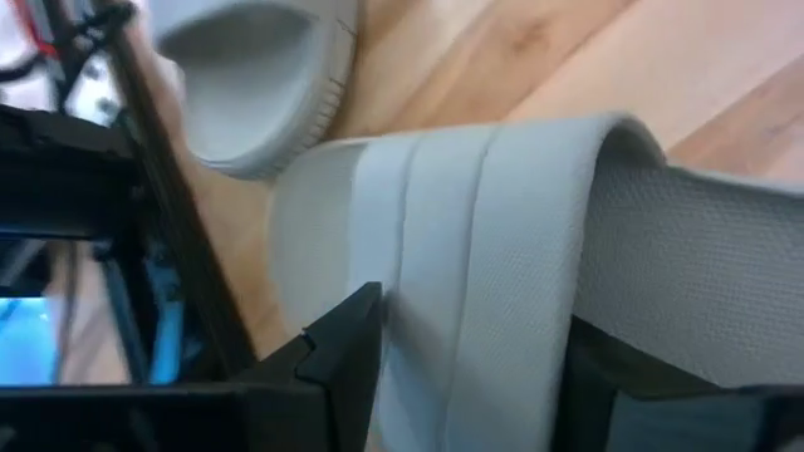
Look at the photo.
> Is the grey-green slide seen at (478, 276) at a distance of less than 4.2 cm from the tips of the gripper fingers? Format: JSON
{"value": true}
